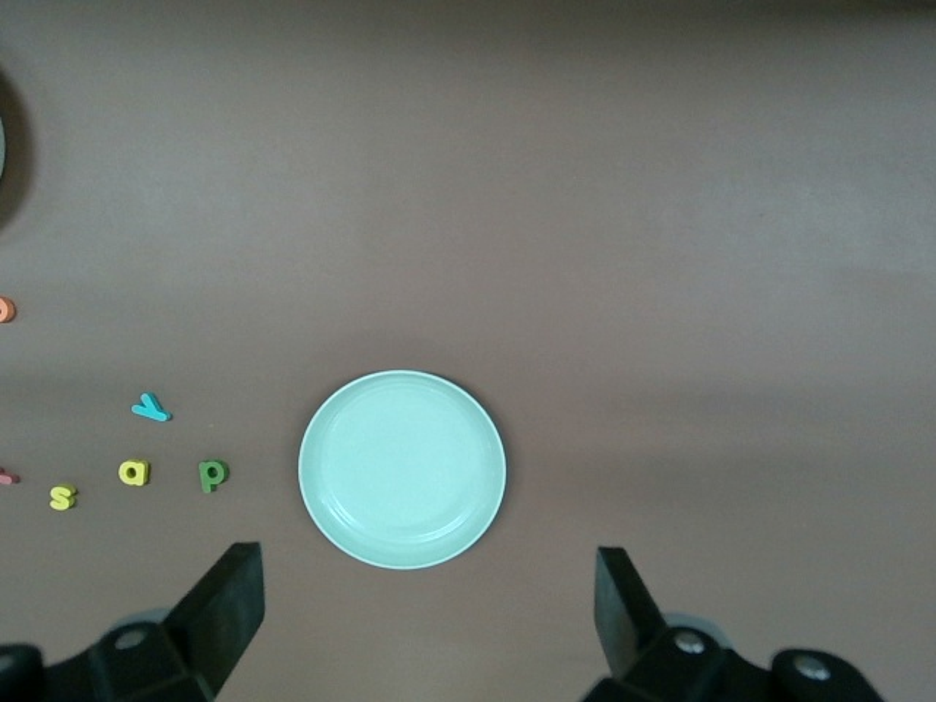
**How far should the end effector advance along its axis to be level with the mint-green plate at pixel (401,454)?
(A) 354.4 cm
(B) 169.7 cm
(C) 38.9 cm
(D) 81.3 cm**
(C) 38.9 cm

**What is the lateral distance, with direction, from the gripper tips to the mint-green plate at pixel (401,454)?
(A) right by 5.5 cm
(B) left by 5.5 cm**
(B) left by 5.5 cm

